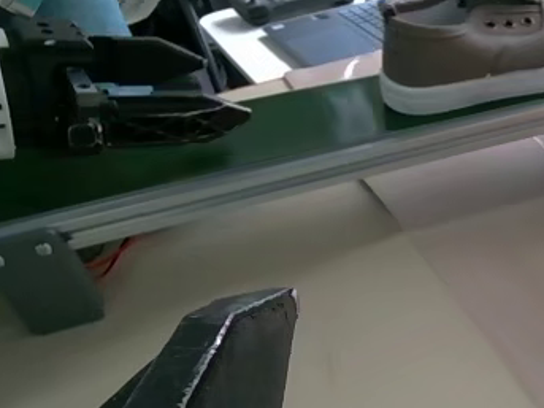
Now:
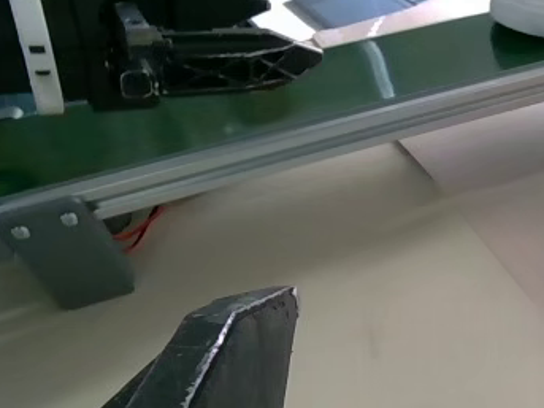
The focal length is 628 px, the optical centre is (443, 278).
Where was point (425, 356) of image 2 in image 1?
[377, 382]
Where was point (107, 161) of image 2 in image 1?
[81, 195]
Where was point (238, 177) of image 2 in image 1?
[205, 212]
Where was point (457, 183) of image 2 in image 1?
[414, 219]
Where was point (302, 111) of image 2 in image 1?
[267, 152]
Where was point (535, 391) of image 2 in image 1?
out of view
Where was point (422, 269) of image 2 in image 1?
[378, 300]
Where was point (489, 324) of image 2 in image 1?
[437, 352]
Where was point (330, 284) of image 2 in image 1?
hidden
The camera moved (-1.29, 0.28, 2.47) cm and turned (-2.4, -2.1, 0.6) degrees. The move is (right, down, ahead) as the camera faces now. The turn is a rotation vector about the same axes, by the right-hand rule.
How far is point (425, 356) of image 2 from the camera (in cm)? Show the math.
Match in image 1: (377, 382)
Lens distortion: small
With the camera's turn undone = (377, 382) rotated by (2.4, 2.1, -0.6) degrees = (401, 355)
Shift in x = 401 - 425 = -24 px
Pixels from centre = 401 - 443 = -42 px
Depth = (focal length · move right - pixels from centre · move ahead) / shift = (628 · (-1.29) - (-42) · 2.47) / (-24) = (-810.12 - (-103.74)) / (-24) = -706.38 / (-24) = 29.4 cm
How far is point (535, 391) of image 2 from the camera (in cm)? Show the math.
Match in image 1: out of view, so can't triangulate
Estimated depth ≈ 27.6 cm
